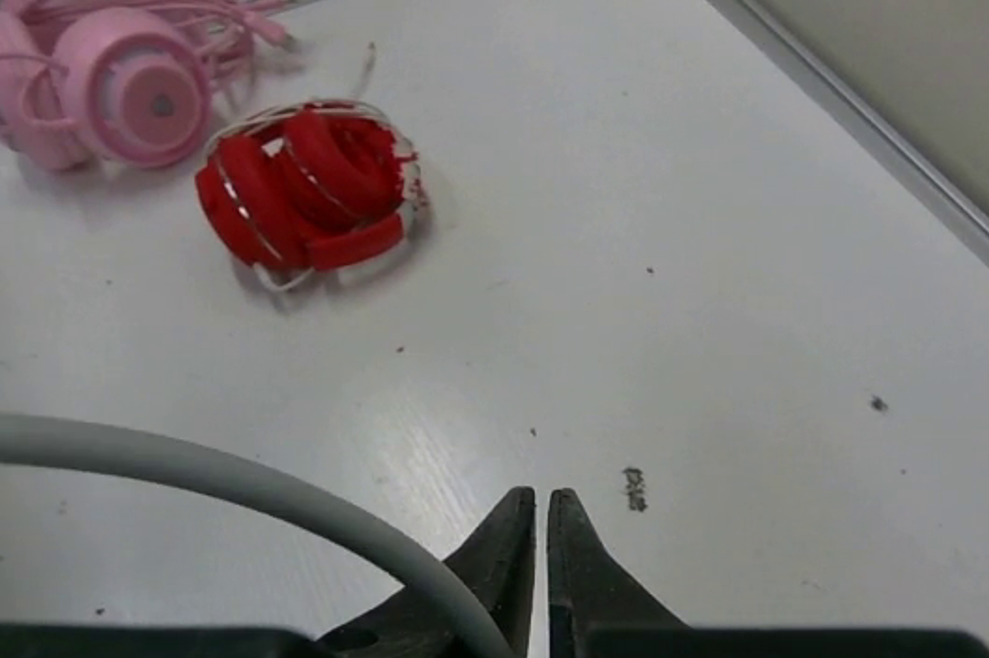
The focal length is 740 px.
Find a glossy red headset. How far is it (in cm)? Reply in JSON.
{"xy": [322, 204], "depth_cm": 47.7}
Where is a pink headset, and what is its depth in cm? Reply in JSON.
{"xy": [107, 68], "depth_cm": 48.1}
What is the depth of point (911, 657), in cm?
3.4
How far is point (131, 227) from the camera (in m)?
0.531
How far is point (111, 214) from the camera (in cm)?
53.6
